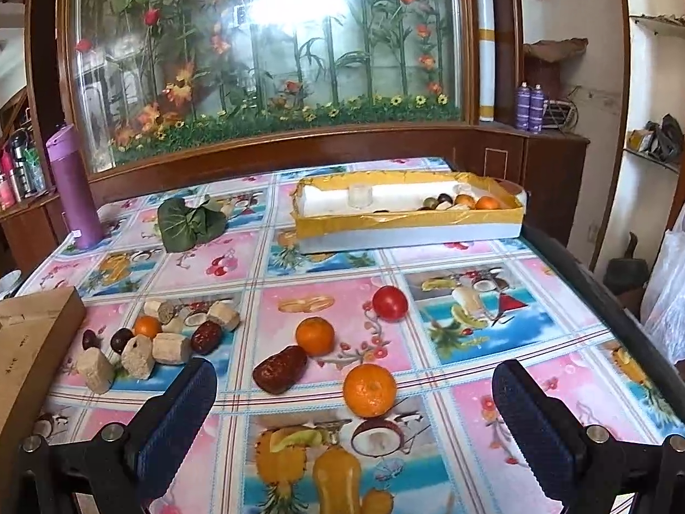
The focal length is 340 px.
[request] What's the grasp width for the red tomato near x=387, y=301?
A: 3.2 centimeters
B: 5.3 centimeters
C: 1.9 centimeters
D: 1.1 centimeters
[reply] A
